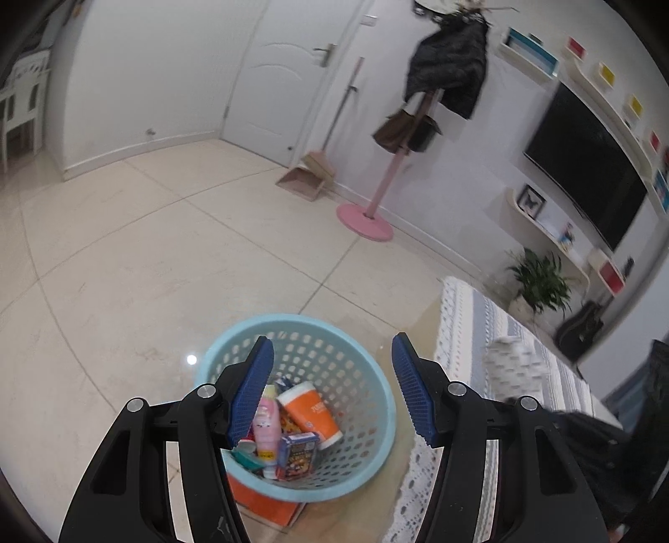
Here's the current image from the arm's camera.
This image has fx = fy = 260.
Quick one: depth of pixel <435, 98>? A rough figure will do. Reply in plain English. The depth of pixel <435, 98> is 1.0 meters.
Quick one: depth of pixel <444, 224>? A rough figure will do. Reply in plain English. Along the camera's viewing axis, pixel <444, 224> is 1.6 meters out.
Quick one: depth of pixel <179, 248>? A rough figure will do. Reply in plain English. Pixel <179, 248> lies at roughly 0.8 meters from the camera.
